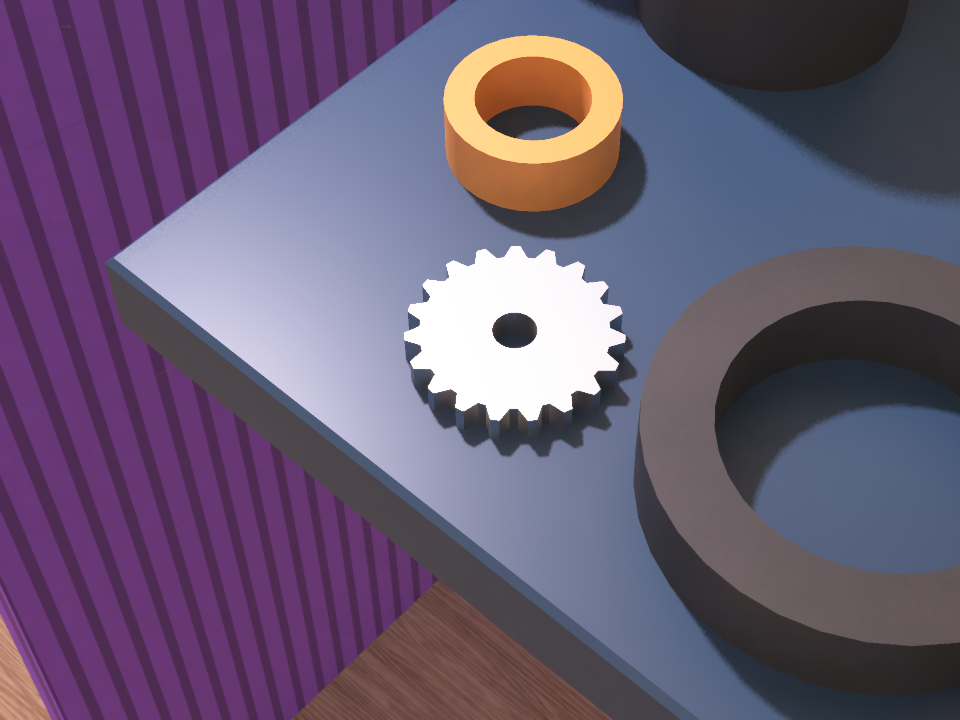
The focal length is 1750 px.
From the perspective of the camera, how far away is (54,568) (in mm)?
849

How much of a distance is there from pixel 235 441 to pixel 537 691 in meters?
0.368

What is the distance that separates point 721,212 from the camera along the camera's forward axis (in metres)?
0.474

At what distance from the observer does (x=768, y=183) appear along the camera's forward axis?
1.575 feet

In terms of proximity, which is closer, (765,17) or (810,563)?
(810,563)

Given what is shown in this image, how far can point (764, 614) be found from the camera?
378 millimetres

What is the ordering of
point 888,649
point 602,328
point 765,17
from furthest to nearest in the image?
point 765,17
point 602,328
point 888,649

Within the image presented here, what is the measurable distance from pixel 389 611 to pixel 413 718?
0.075 m

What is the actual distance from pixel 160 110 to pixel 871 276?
0.377 meters

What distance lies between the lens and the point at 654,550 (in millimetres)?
408

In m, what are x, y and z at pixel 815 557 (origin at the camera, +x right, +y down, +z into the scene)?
(0.073, 0.043, 0.382)

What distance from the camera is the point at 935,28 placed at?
1.693 ft

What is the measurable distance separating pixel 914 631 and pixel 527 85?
198 mm

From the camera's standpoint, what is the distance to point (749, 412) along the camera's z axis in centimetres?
43.5

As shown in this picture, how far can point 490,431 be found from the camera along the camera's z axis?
42.9 cm

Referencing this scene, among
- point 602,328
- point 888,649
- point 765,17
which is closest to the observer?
point 888,649

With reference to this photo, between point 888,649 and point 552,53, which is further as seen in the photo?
point 552,53

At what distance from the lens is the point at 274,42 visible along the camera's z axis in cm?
75.1

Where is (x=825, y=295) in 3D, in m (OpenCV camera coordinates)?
(0.084, -0.016, 0.426)

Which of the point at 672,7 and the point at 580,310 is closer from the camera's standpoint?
the point at 580,310

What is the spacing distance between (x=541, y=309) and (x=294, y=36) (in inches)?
13.91

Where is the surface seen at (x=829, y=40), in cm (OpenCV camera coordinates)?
(9.7, -8.9, 48.7)

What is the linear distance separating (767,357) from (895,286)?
35 mm
